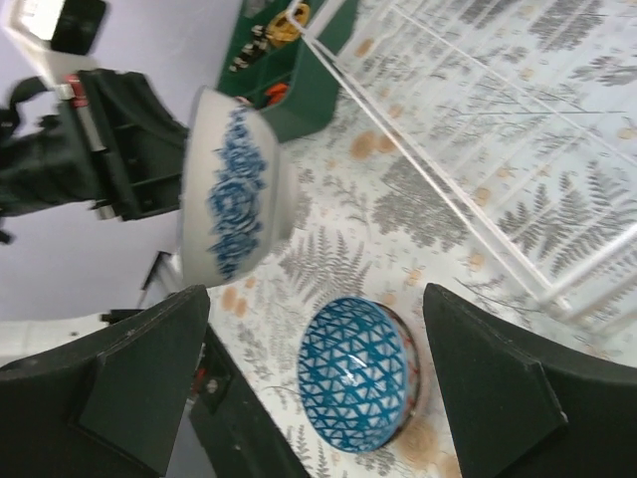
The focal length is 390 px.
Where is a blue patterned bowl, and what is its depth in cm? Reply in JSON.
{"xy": [354, 387], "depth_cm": 33.3}
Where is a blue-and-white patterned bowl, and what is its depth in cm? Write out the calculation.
Pixel: (240, 191)
Opposite edges: (235, 279), (243, 104)
Span in pixels = √((243 − 235)² + (279 − 104)²) = 175 px
Actual span ≈ 8.9 cm
Distance from the camera = focal length × actual span ÷ span in pixels = 390 × 8.9 ÷ 175 = 19.8 cm
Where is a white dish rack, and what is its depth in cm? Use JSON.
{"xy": [479, 119], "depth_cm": 37.3}
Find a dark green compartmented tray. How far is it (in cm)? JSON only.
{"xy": [306, 109], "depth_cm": 50.7}
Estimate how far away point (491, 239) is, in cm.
33.1
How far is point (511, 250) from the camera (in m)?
0.317
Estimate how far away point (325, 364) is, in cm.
35.0
